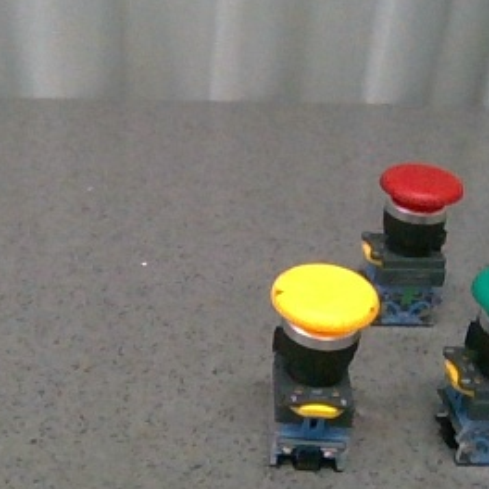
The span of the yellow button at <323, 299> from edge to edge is 3.9 cm.
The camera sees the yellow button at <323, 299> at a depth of 26.7 cm.
